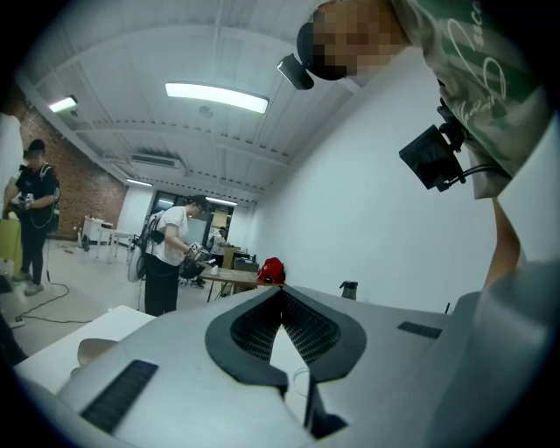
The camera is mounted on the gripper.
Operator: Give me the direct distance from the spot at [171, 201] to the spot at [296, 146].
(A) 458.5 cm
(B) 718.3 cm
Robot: A
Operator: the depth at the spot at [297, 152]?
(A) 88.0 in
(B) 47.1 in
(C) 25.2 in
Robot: A
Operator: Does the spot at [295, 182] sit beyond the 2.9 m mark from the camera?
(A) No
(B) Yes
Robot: A
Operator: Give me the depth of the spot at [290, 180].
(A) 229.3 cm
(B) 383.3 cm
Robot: A
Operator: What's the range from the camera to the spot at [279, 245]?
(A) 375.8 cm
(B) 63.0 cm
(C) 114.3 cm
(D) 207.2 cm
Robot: D
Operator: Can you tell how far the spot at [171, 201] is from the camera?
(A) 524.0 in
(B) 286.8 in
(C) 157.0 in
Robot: C
